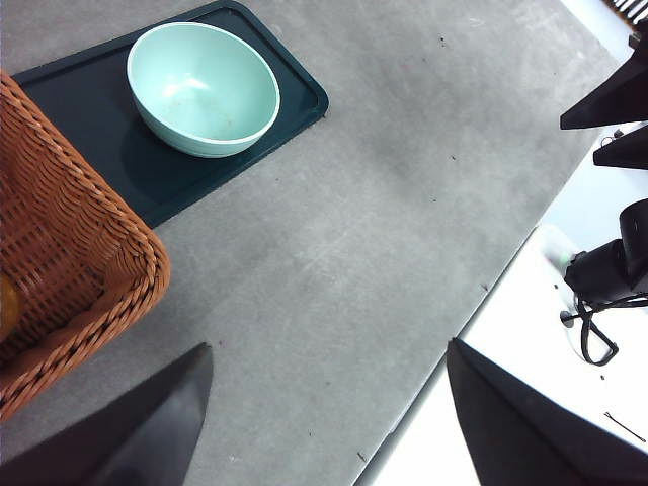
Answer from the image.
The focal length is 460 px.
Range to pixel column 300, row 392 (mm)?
361 mm
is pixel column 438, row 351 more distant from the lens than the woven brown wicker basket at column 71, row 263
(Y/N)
Y
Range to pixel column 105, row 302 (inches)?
11.8 in
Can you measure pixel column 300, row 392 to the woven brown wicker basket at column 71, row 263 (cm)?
19.2 cm
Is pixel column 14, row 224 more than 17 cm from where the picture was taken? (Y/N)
Y
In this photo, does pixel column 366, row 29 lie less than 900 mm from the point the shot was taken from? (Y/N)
Y
